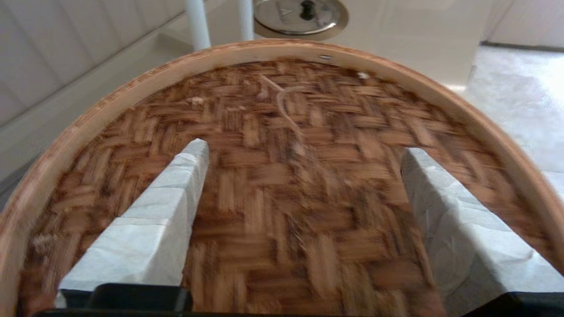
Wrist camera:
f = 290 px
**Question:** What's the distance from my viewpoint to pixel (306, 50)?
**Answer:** about 226 millimetres

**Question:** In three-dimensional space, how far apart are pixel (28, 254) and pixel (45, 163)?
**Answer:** about 51 millimetres

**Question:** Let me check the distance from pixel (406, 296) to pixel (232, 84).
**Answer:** about 171 millimetres

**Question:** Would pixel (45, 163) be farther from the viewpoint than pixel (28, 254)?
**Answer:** yes

